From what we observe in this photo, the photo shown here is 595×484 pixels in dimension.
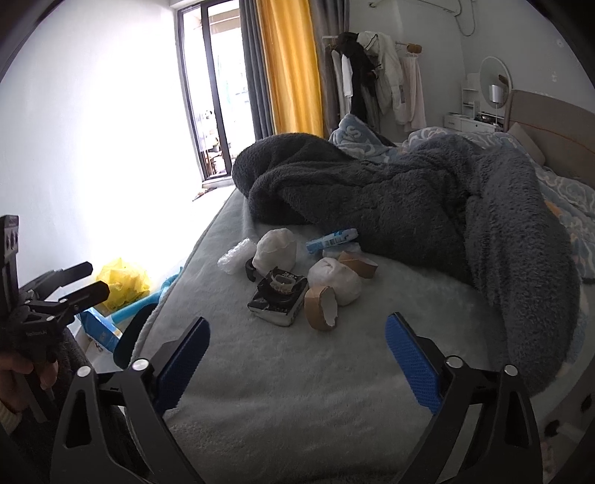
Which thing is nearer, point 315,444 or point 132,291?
point 315,444

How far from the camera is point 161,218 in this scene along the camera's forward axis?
5.041 ft

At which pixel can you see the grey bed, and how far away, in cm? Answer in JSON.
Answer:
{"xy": [298, 372], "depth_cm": 20.0}

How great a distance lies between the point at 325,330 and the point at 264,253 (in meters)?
0.128

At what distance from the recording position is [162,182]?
1553 mm

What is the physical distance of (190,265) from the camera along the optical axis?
0.384m

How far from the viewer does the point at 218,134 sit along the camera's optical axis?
2.111m

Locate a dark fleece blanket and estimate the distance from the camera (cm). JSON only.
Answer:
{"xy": [409, 209], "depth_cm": 32.4}

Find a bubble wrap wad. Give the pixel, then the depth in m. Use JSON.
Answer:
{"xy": [236, 256], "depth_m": 0.334}

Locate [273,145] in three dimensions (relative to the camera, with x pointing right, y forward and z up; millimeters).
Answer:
(-54, 463, 230)

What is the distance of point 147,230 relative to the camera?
1355 millimetres

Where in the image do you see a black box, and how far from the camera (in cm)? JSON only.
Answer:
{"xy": [279, 298], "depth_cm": 26.1}

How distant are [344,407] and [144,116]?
1.959m

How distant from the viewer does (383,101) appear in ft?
5.231

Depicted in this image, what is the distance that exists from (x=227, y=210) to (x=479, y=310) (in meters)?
0.586

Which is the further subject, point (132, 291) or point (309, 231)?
point (132, 291)

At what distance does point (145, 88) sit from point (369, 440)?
2124mm

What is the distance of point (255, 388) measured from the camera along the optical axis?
0.187 metres

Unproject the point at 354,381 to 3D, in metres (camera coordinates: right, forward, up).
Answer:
(0.053, 0.185, -0.123)

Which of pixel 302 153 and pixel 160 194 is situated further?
pixel 160 194

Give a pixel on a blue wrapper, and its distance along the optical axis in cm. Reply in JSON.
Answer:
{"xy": [331, 236], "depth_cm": 32.8}

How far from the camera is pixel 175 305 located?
0.293 meters
